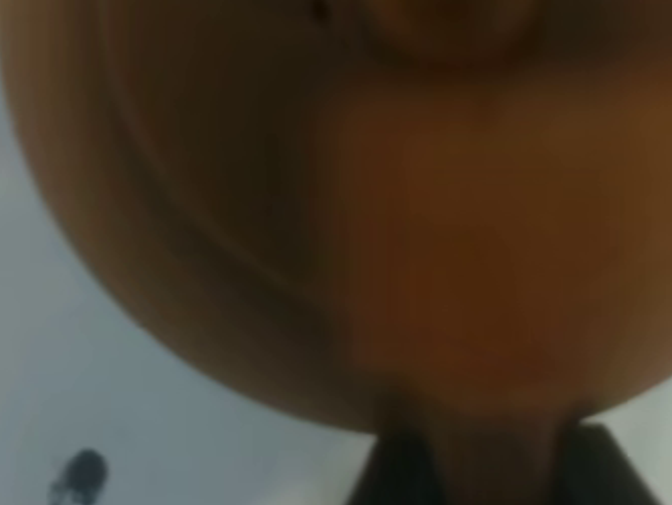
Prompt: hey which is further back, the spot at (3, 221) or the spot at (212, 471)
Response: spot at (212, 471)

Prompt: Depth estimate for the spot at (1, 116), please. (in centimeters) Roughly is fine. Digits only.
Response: 20

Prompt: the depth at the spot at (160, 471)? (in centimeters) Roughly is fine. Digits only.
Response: 23

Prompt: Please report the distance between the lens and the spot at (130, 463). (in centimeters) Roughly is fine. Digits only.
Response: 23

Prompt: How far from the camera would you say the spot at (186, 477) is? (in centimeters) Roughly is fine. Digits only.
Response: 23

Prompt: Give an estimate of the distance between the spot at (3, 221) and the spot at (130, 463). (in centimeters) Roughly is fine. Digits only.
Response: 5

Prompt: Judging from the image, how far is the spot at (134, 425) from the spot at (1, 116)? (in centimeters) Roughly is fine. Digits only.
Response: 6

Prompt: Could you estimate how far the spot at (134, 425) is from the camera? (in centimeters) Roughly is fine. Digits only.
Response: 23

